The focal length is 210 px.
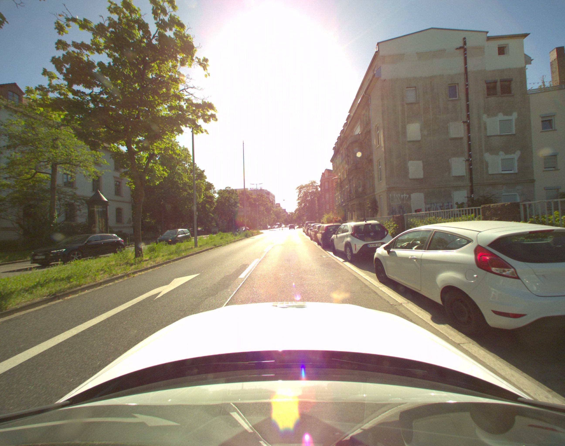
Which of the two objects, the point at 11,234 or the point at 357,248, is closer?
the point at 357,248

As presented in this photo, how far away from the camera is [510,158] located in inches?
786

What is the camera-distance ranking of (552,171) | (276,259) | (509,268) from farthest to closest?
(552,171), (276,259), (509,268)

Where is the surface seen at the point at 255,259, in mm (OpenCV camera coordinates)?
(-1365, 1638, 9205)

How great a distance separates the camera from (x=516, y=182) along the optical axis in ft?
64.9

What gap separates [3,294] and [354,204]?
95.3 feet

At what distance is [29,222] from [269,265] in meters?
23.6

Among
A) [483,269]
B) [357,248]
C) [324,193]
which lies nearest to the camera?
[483,269]

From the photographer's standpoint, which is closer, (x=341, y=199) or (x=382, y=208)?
(x=382, y=208)

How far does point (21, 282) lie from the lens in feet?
17.0

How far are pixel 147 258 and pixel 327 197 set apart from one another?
205 feet

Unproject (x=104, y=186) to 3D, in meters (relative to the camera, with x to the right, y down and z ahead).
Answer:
(-26.11, -4.95, 30.25)

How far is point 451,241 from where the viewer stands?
337cm

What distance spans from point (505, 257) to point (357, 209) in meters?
25.9

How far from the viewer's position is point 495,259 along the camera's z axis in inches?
103

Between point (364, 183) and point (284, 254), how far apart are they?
828 inches

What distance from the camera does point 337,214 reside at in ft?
153

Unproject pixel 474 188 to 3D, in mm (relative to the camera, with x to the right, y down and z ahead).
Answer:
(17700, -3071, 19915)

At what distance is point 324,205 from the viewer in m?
68.4

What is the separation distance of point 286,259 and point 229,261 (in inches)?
95.8

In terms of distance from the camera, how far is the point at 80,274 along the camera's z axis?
240 inches

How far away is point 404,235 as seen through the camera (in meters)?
4.37
